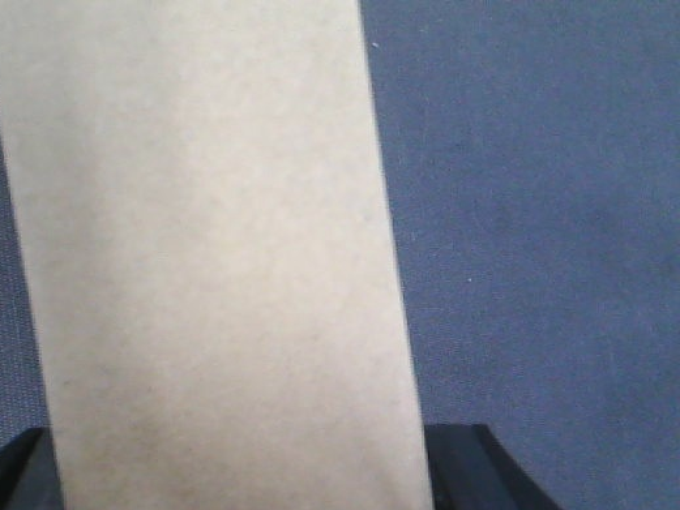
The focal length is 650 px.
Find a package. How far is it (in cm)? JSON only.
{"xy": [209, 288], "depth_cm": 8.8}
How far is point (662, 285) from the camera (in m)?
0.408
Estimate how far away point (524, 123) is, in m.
0.392
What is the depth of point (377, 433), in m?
0.086
